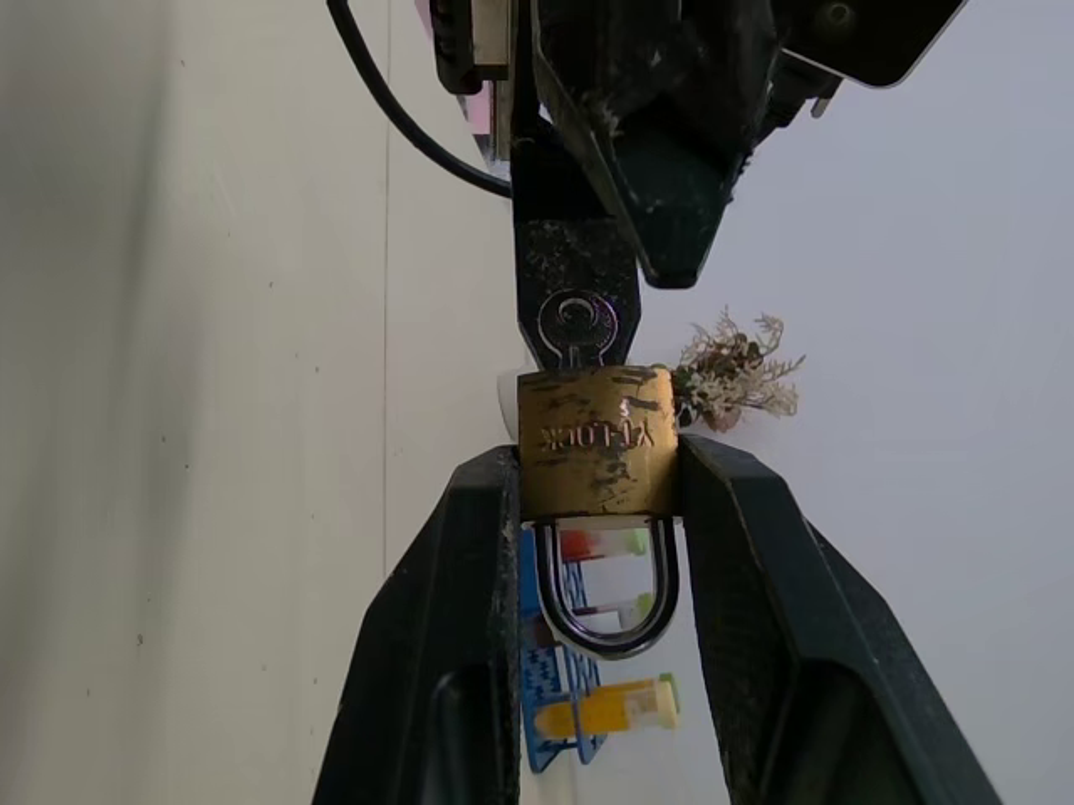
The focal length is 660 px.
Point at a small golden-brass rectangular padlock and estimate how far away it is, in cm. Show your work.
Location: (598, 440)
Opposite edges: (519, 444), (676, 440)
Size in the image = sqrt((676 - 519)**2 + (444 - 440)**2) = 157 px
Real size ~ 2.4 cm
Depth = focal length * real size / size in the image = 660 * 2.4 / 157 = 10.1 cm
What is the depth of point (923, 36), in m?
0.118
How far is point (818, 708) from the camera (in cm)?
6.1
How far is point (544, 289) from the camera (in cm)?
11.9
